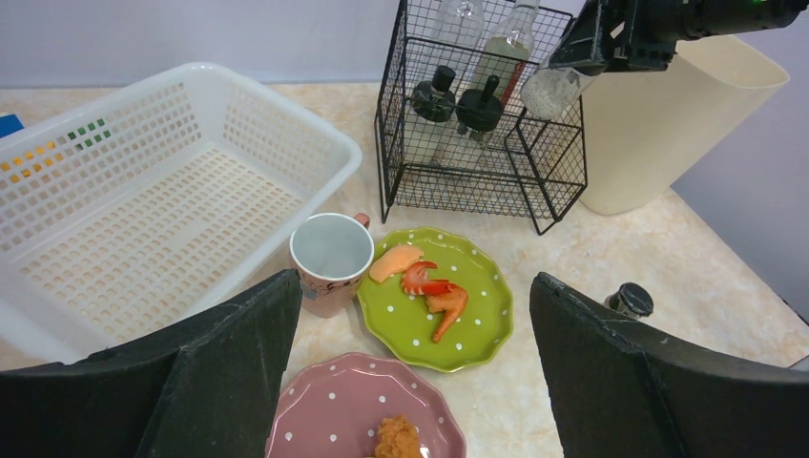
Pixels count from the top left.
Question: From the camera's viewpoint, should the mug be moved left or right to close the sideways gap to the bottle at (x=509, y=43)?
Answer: Right

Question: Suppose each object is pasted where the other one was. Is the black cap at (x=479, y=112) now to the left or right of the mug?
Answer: Left

